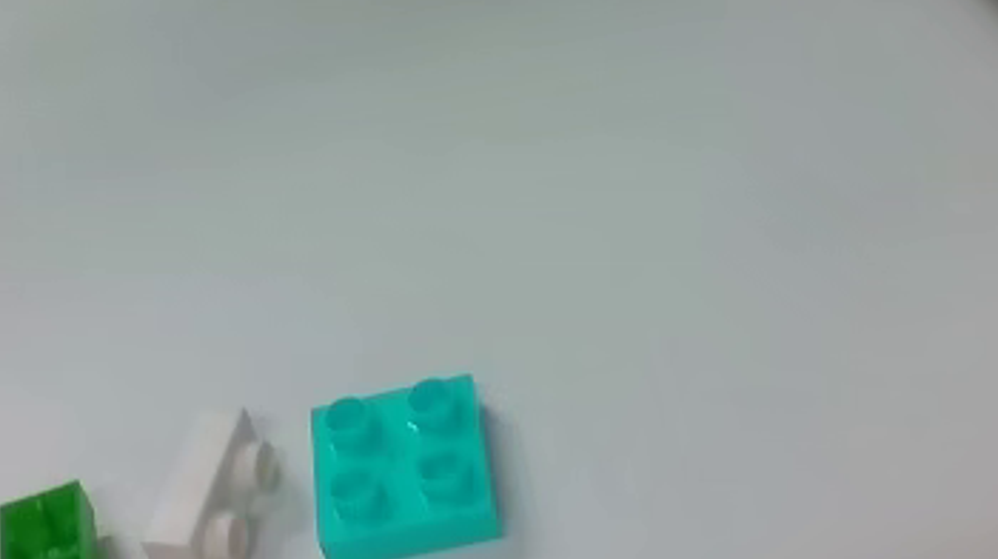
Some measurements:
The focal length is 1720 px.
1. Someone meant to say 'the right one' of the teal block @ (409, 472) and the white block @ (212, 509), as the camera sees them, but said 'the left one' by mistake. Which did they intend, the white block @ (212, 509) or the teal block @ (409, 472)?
the teal block
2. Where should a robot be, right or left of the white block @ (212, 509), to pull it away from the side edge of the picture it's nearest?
right
